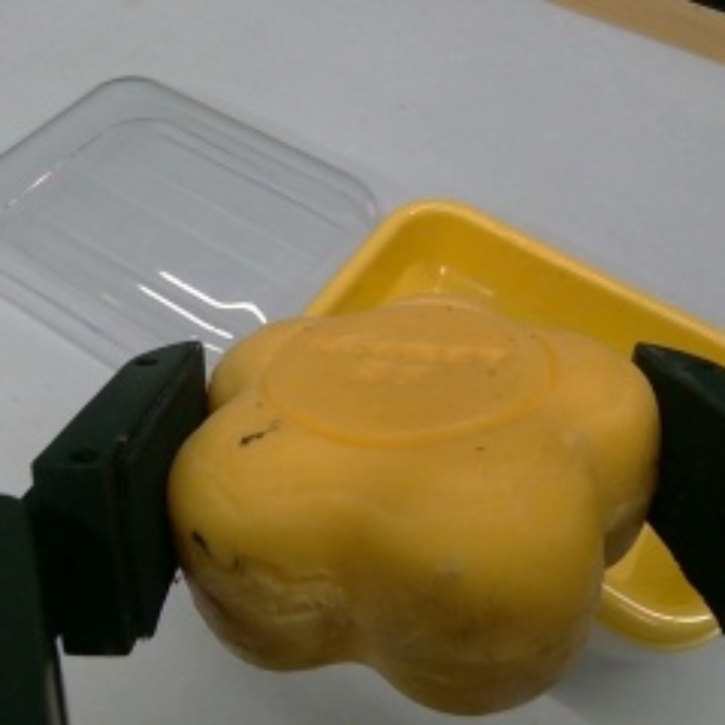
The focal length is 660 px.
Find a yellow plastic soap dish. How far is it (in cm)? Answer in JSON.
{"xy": [436, 249], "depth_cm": 21.6}
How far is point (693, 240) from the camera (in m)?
0.257
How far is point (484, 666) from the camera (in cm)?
6.5
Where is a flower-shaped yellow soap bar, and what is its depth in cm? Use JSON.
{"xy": [409, 487], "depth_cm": 6.8}
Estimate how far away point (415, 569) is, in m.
0.064
